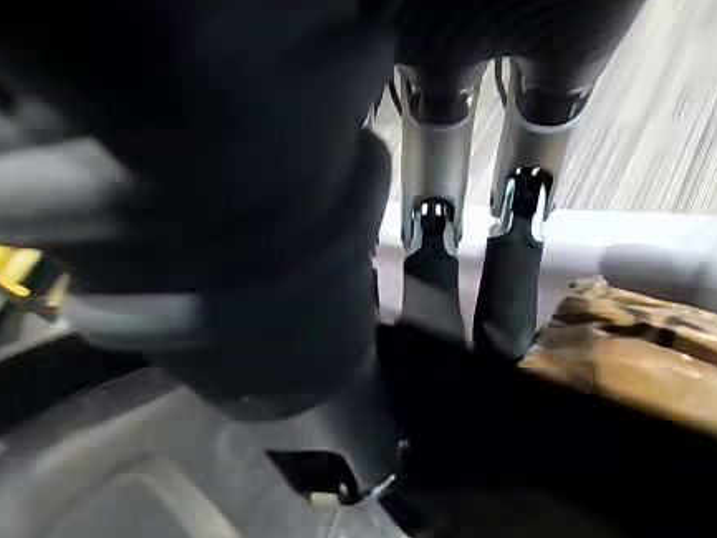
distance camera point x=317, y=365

75 millimetres

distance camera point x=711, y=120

665 millimetres

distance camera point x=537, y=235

132 millimetres

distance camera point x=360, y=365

84 millimetres

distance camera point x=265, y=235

62 millimetres

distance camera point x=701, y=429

65 millimetres

